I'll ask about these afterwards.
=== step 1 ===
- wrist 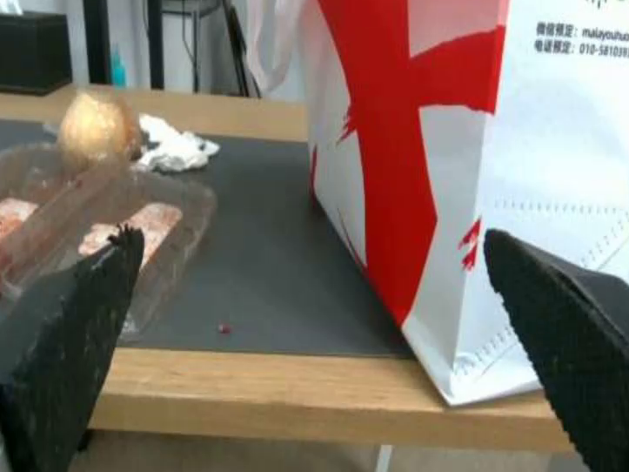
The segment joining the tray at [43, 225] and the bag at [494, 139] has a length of 327 mm.
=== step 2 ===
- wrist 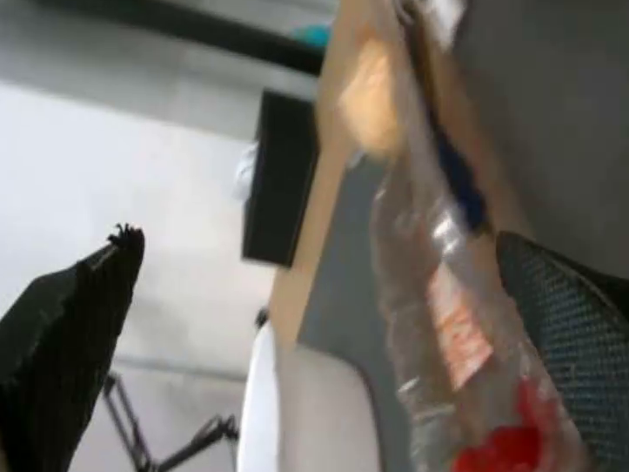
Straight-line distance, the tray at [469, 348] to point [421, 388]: 32 mm.
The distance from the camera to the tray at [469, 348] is 234 mm.
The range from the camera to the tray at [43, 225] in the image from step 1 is 322 mm.
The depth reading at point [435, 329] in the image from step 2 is 259 mm.
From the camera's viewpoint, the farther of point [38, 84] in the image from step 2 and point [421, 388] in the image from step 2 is point [38, 84] in the image from step 2.
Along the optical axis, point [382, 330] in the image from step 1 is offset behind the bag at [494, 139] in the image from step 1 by 99 mm.
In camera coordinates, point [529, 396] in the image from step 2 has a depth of 185 mm.
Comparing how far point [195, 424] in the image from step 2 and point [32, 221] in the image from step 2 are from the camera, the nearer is point [32, 221] in the image from step 2.
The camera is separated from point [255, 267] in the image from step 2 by 932 mm.
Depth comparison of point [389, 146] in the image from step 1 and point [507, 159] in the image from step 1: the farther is point [389, 146] in the image from step 1.
